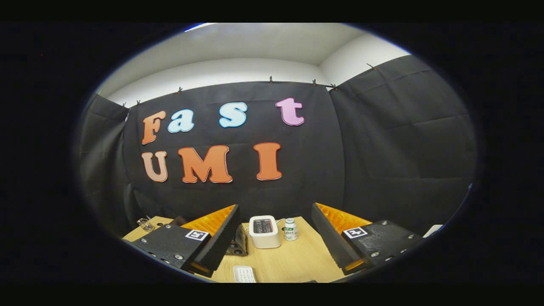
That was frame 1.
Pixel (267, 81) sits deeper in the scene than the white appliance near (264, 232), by twenty-six centimetres.
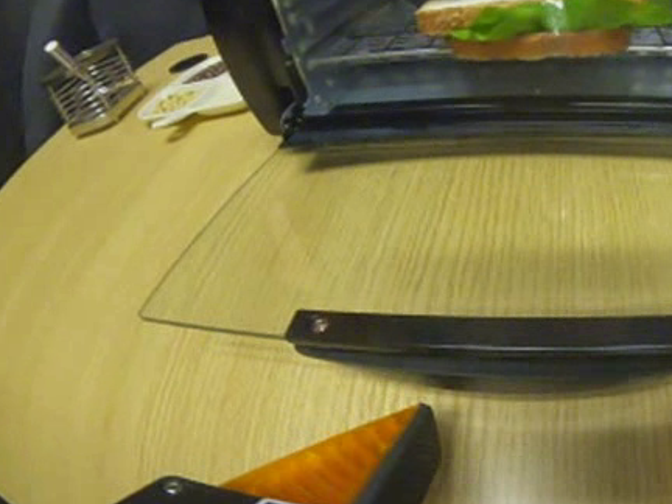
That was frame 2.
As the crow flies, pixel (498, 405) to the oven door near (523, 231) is ten centimetres.
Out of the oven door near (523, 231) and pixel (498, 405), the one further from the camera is the oven door near (523, 231).
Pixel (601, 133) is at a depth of twenty-four centimetres.
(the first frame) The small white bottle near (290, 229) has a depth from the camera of sixty centimetres.
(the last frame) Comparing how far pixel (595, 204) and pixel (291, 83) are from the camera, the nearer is pixel (595, 204).
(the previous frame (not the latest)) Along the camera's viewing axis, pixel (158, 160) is seventy-two centimetres out.
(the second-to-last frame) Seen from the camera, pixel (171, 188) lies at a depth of seventy-five centimetres.
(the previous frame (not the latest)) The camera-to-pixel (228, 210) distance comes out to thirteen centimetres.
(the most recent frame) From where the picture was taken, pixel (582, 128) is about twenty-four centimetres away.
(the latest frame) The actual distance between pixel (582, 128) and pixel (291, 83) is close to eighteen centimetres.
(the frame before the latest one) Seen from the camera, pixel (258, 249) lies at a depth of fifty-four centimetres.
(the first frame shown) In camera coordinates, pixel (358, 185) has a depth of eighty-three centimetres.
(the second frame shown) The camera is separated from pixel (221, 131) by forty-three centimetres.
